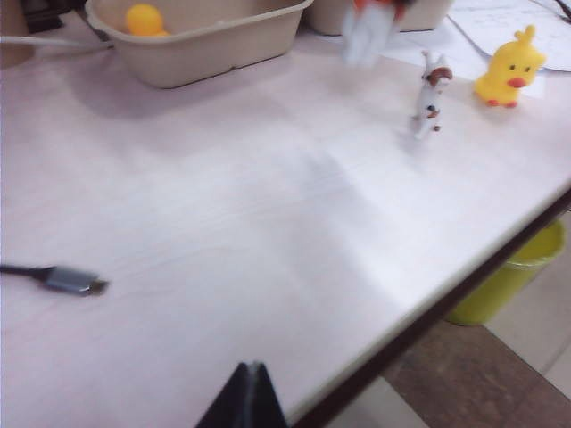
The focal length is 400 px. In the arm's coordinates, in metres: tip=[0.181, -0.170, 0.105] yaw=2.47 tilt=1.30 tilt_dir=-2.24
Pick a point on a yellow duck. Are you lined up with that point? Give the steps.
Yellow duck: at (143, 18)
Going straight down, the gripper lands: below the picture
Gap right in the picture ≈ -0.116 m
Gap up in the picture ≈ 0.301 m
Picture right, in the arm's axes = (cos(yaw), sin(yaw)) = (cos(2.47), sin(2.47)) = (-0.783, 0.622)
Picture up, in the arm's axes = (-sin(yaw), cos(yaw)) = (-0.622, -0.783)
Move = gap right · picture right + gap up · picture up = -0.116 · (-0.783, 0.622) + 0.301 · (-0.622, -0.783) = (-0.096, -0.308) m
New position = tip + move = (0.181, -0.170) + (-0.096, -0.308) = (0.085, -0.478) m
Distance to move = √((-0.096)² + (-0.308)²) = 0.323 m
Lined up (within 0.02 m)? 0.323 ≥ 0.02, so no
